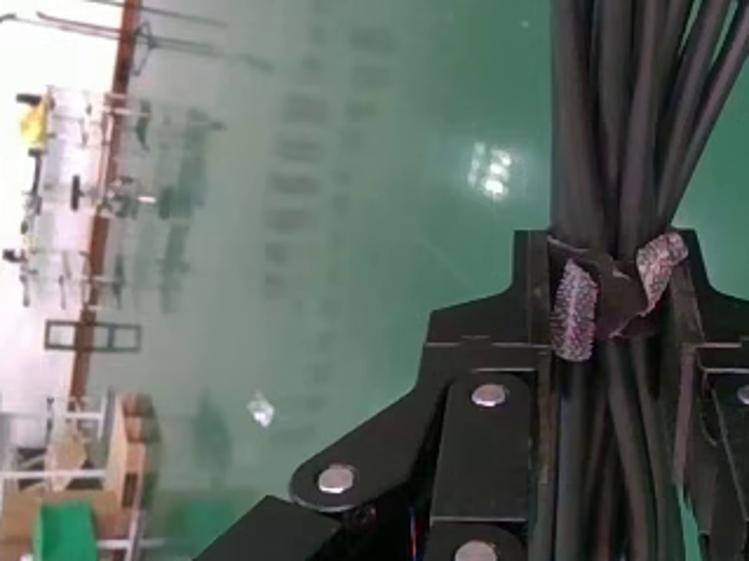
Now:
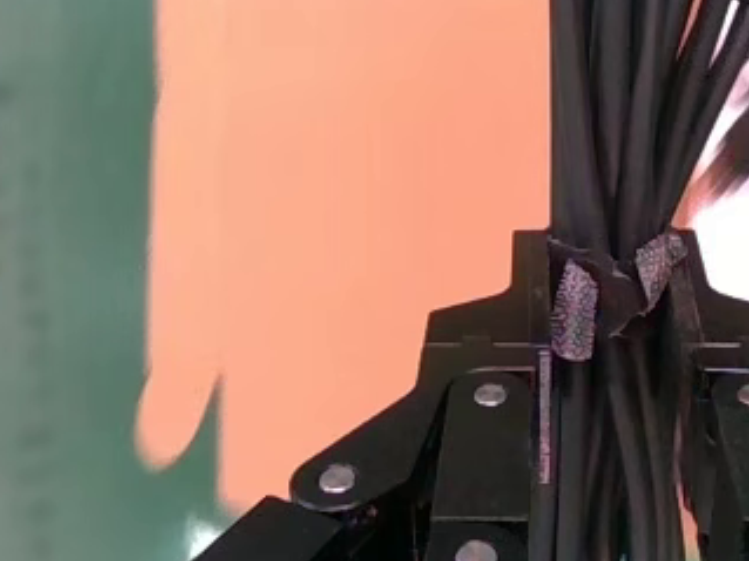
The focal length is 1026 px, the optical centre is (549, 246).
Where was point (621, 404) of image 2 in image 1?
moved
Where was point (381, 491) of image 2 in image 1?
on the gripper
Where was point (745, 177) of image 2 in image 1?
out of view
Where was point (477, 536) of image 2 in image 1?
on the gripper
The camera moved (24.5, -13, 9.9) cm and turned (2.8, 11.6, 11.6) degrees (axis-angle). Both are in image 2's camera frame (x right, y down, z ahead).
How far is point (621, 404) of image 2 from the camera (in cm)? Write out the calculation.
Same point in image 1: it moved, so can't triangulate
Estimated depth ≈ 15.3 cm
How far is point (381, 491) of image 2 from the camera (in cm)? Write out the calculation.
Same point in image 1: it moves with the camera, so can't triangulate
Estimated depth ≈ 10.6 cm
